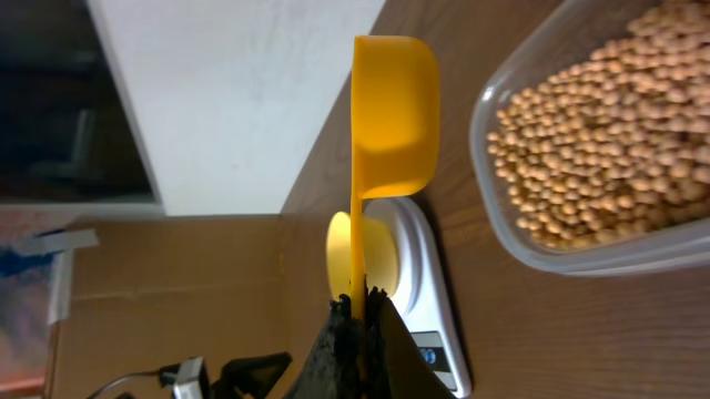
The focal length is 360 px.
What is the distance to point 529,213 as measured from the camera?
197 mm

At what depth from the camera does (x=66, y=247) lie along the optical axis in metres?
0.99

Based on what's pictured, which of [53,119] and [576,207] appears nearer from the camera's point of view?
[576,207]

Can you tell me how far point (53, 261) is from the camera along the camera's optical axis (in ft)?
3.19

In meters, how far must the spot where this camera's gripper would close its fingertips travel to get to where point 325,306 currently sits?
0.69

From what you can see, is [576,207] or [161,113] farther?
[161,113]

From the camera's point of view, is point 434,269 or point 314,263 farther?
point 314,263

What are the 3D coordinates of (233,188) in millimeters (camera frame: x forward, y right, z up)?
(1006, -330, 24)

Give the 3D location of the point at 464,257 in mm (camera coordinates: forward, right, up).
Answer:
(345, 108, -58)

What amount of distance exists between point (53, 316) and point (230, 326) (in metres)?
0.44

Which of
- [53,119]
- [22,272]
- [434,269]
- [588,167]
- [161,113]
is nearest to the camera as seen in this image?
[588,167]

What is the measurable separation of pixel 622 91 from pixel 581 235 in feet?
0.23

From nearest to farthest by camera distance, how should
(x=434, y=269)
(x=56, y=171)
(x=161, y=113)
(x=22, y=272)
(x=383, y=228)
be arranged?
1. (x=434, y=269)
2. (x=383, y=228)
3. (x=161, y=113)
4. (x=22, y=272)
5. (x=56, y=171)

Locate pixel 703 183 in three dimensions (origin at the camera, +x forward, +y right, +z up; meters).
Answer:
(0.140, 0.138, 0.006)

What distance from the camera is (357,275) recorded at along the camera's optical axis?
0.303 ft

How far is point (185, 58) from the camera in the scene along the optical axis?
543mm

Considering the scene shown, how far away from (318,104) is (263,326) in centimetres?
72.8

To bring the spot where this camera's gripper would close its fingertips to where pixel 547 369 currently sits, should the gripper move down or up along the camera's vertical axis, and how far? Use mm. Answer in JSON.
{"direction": "down", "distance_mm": 91}

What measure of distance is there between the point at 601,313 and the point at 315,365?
231 millimetres

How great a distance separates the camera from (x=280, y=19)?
0.50 meters

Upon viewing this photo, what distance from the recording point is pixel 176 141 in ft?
2.47

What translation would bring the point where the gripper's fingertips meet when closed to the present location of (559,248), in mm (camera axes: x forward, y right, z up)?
(82, 103, 9)

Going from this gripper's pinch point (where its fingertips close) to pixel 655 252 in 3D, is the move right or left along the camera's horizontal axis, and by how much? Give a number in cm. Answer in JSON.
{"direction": "right", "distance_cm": 11.4}

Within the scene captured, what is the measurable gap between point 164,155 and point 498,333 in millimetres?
765

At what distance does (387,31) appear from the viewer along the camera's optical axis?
485 mm

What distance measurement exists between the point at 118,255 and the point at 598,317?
116.1 centimetres

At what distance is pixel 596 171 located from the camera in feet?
0.57
